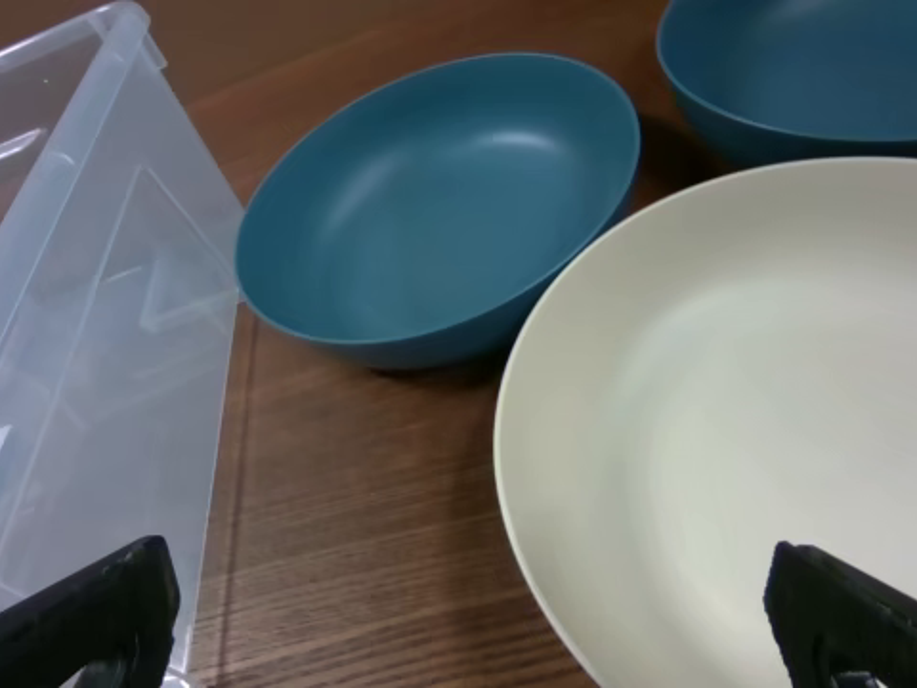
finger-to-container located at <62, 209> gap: 19.6 centimeters
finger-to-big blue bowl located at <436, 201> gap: 28.1 centimeters
